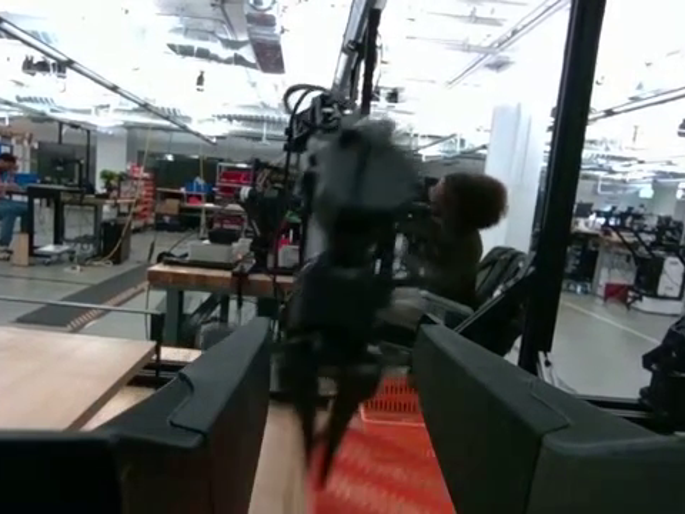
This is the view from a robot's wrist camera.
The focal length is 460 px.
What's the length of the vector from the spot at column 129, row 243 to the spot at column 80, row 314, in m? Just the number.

1.64

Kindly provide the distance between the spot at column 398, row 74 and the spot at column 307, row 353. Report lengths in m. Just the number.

4.88

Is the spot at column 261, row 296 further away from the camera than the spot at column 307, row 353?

yes

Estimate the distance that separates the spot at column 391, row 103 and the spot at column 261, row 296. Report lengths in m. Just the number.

3.67

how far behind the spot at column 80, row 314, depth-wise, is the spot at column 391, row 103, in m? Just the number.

1.53

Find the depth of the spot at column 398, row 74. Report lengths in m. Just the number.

4.78

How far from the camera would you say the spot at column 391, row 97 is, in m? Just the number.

4.84

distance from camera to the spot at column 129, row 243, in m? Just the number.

4.80

